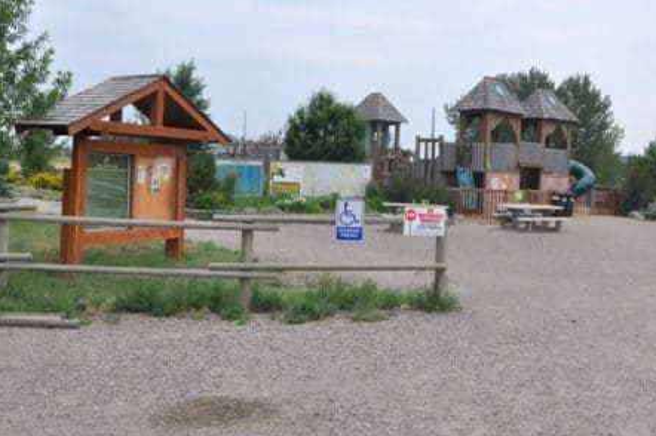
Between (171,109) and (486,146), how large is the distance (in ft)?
69.7

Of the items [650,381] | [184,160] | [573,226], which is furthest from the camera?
[573,226]

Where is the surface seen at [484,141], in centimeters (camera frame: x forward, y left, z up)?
(3407, -633, 309)

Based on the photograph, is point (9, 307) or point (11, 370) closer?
point (11, 370)

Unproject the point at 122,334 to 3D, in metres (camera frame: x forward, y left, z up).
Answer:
(8.38, 1.94, -1.10)

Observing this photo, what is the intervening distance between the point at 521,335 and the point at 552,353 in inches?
31.2

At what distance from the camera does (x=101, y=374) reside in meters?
6.84

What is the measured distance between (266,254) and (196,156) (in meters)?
15.6

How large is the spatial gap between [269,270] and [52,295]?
231 cm

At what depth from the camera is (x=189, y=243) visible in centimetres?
1819

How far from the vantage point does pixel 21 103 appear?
1294 cm

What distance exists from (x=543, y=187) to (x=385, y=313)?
27.5m

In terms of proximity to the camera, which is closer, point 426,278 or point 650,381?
point 650,381

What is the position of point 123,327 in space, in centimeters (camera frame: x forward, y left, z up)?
(878, 202, -108)

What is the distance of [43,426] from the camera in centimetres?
558

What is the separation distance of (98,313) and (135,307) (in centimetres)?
38

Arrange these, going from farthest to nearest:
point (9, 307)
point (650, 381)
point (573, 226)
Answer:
point (573, 226) > point (9, 307) > point (650, 381)

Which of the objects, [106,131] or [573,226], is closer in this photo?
[106,131]

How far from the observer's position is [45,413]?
586 cm

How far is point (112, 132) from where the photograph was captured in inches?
508

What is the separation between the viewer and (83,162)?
12.6 meters

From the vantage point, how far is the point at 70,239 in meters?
12.1

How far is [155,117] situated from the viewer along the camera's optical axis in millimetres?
13730
